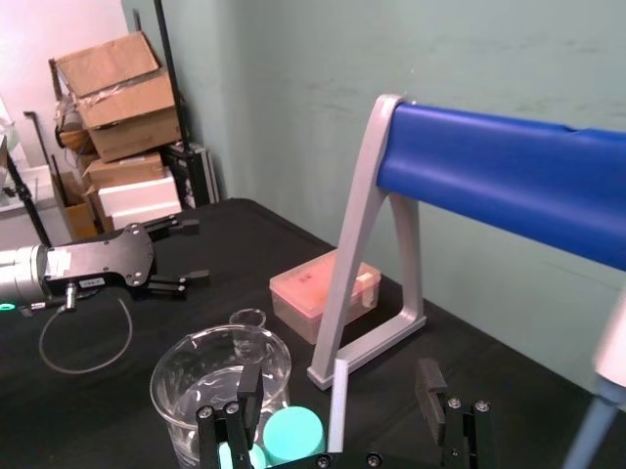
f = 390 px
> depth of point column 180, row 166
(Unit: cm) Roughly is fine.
165
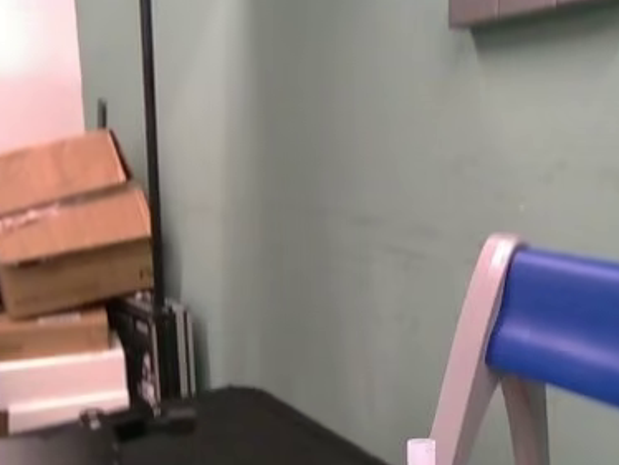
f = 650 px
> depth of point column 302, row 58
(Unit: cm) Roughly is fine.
122
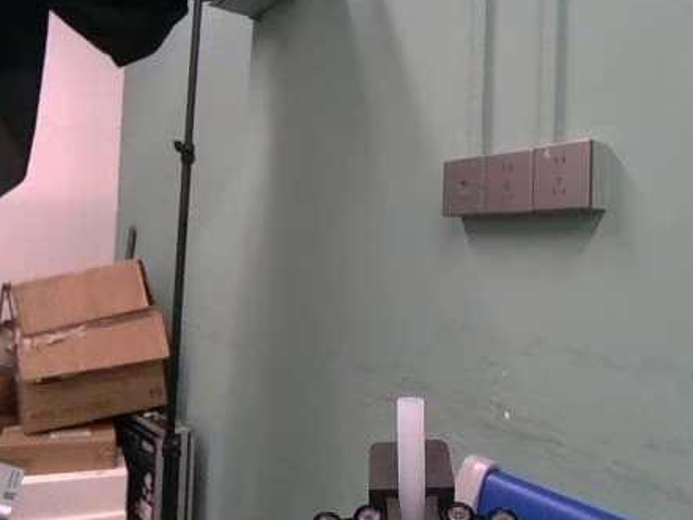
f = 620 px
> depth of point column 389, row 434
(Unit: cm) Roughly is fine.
110
